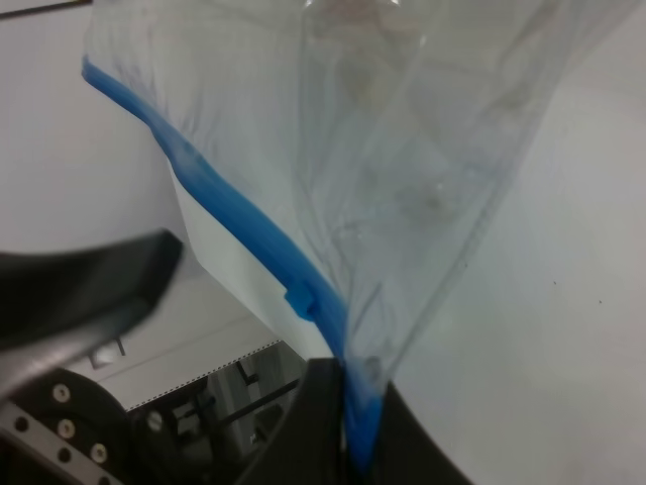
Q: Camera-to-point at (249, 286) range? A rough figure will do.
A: 65 centimetres
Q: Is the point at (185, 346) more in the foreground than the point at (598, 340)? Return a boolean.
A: false
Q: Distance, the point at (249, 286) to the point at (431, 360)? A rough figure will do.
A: 34 centimetres
